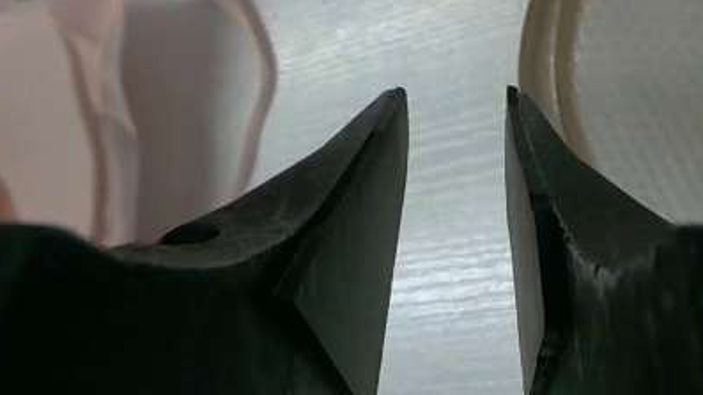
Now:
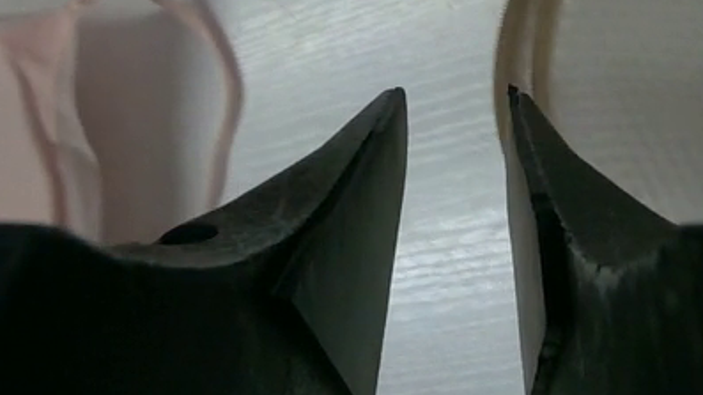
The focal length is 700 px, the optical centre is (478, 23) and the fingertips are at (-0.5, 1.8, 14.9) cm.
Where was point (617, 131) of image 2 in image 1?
[636, 114]
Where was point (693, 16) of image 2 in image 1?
out of view
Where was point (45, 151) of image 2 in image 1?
[90, 123]
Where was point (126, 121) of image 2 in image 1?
[165, 101]
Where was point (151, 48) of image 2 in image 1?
[192, 30]
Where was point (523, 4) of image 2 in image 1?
out of view
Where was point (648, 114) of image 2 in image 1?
[666, 97]
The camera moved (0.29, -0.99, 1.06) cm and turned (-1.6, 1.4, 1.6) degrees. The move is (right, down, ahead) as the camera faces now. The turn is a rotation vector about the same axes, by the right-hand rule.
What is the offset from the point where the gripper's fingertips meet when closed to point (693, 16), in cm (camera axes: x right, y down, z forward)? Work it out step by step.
Same point in image 1: out of view, so can't triangulate
Depth ≈ 16.7 cm
Right of the camera = (x - centre x) · depth / focal length = (693 - 478) · 16.7 / 700 = 5.1 cm
Down from the camera = (y - centre y) · depth / focal length = (16 - 23) · 16.7 / 700 = -0.2 cm
Offset = (right, down, depth) - fingertips = (5.1, -0.2, 16.7) - (-0.5, 1.8, 14.9) = (5.6, -2.0, 1.8) cm
If I closed now, would that point be between the fingertips? no
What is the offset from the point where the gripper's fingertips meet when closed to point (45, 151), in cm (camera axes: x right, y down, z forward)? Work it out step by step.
Same point in image 1: (90, 123)
Lens distortion: small
Without the rotation = (90, 123) rotated by (1.6, -1.4, -1.6) degrees = (72, 116)
Shift in y = 116 - 151 = -35 px
Pixels from centre = 116 - 23 = 93 px
Depth = (focal length · move down - pixels from centre · move ahead) / shift = (700 · (-0.99) - 93 · 1.06) / (-35) = (-693 - 98.58) / (-35) = -791.58 / (-35) = 22.6 cm
Right of the camera ≈ -14.2 cm
Down from the camera ≈ 4.2 cm
Offset = (right, down, depth) - fingertips = (-14.2, 4.2, 22.6) - (-0.5, 1.8, 14.9) = (-13.7, 2.4, 7.7) cm
If I closed now, would that point be between the fingertips? no
